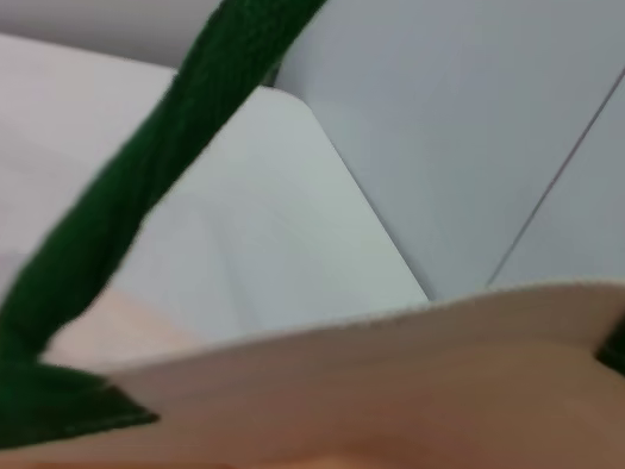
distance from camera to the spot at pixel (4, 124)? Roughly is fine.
51 cm.
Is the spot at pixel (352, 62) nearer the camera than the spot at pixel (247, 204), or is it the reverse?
The spot at pixel (247, 204).
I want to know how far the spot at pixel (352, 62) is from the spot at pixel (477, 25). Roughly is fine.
18 cm.
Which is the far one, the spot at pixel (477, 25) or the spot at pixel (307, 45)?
The spot at pixel (307, 45).
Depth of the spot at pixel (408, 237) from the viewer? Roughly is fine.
56 cm.
